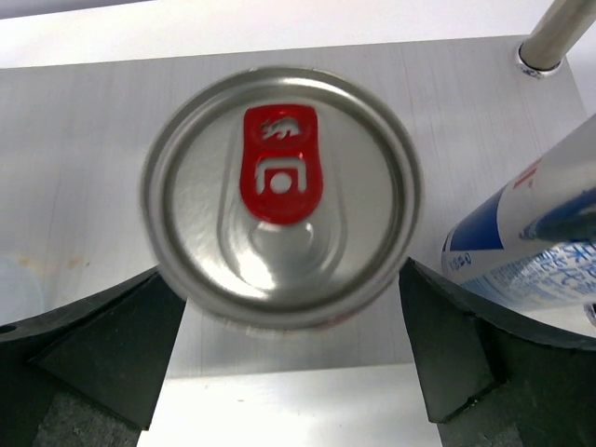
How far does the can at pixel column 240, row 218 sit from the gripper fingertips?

53 mm

